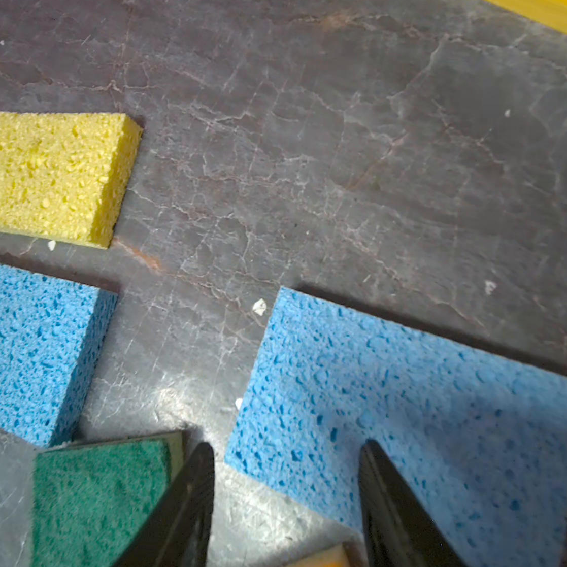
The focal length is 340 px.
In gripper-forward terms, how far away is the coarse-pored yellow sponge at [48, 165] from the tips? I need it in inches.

approx. 6.1 in

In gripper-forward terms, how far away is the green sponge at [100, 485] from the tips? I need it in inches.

approx. 1.4 in

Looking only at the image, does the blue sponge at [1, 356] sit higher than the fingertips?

yes

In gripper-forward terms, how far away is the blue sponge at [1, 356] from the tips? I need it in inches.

approx. 3.5 in

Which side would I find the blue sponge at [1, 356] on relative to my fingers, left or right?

left

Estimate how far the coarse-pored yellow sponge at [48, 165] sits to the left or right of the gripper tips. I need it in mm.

left by 140 mm

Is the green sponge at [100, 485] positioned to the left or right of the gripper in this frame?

left

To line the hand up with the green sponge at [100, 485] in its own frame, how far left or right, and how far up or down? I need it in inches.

left by 3.1 in, down by 2.5 in

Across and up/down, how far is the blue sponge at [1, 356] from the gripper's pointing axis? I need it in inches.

left by 5.9 in, down by 1.5 in

